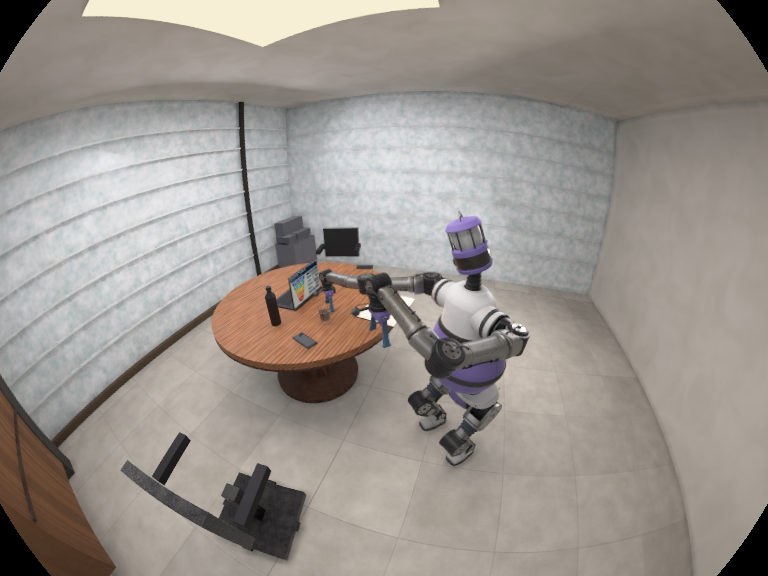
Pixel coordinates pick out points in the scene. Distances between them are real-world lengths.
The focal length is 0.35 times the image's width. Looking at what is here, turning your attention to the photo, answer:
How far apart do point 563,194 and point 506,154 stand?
0.990 meters

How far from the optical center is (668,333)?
4.643 feet

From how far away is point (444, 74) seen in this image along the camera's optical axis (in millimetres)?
2213

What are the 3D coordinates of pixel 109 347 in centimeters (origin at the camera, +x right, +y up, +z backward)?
(-278.9, -60.5, -160.6)

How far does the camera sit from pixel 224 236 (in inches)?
122.36

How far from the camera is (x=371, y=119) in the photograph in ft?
10.996

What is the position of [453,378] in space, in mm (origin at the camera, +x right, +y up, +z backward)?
(299, -389, -1070)

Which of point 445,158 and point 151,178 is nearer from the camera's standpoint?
point 151,178

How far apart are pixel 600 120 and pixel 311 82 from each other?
3867 mm

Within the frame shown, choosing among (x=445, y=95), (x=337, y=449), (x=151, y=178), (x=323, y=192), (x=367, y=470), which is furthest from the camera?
(x=323, y=192)

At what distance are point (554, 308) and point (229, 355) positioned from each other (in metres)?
3.658

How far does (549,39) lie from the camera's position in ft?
3.285

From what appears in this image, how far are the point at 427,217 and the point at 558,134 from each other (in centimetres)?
231.9

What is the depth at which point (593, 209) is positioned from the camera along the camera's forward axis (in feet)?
9.407

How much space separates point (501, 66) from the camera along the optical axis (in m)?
1.730

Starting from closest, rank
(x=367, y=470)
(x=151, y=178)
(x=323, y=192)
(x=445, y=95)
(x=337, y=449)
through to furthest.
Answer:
1. (x=367, y=470)
2. (x=337, y=449)
3. (x=151, y=178)
4. (x=445, y=95)
5. (x=323, y=192)

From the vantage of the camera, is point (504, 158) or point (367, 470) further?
point (504, 158)

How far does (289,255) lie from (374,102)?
2.730m

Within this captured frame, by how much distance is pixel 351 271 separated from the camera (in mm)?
2287

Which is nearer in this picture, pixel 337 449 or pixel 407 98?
pixel 337 449

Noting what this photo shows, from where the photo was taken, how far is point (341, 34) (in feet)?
4.344

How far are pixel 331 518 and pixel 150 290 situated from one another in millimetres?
2794

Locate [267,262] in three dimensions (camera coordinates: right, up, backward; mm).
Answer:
(-1920, 420, -4075)
